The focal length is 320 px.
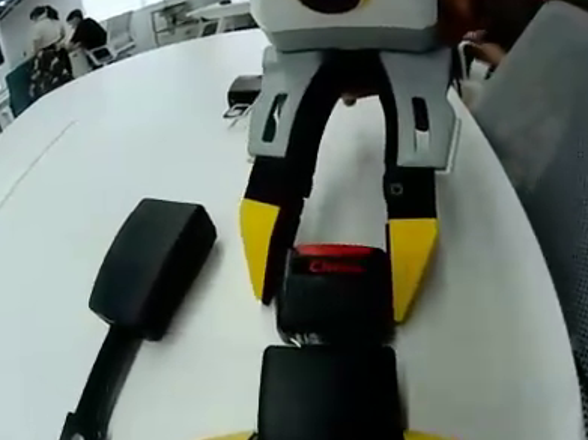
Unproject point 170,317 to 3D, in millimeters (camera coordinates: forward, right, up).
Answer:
(150, -65, -48)

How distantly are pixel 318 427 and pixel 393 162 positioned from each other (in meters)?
0.108

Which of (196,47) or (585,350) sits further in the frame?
(196,47)

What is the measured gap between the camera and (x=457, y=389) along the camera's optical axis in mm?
110

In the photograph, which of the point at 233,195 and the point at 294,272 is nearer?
the point at 294,272

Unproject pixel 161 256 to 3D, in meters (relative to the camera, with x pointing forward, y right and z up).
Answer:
(0.149, -0.066, -0.016)

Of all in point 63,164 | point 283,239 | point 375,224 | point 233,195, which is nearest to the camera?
point 283,239

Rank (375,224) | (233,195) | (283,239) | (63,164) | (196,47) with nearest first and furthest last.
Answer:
(283,239), (375,224), (233,195), (63,164), (196,47)

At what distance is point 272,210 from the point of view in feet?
0.485

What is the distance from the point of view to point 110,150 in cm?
29.8

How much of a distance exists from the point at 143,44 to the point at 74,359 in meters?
4.829

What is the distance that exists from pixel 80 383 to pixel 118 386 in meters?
0.028

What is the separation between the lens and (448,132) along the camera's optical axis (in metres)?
0.125

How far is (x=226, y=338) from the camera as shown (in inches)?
5.51

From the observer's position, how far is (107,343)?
13.4 centimetres

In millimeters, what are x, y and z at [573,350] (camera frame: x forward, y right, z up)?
(114, 154, -63)

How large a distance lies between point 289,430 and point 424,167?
11.5cm

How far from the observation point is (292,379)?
9.7 centimetres

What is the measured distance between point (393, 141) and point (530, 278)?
114 mm

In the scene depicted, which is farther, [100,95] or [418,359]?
[100,95]

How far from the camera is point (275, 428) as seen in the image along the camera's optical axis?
3.39 inches

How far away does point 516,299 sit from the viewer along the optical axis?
5.43 inches

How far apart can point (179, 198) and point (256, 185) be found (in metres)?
0.091
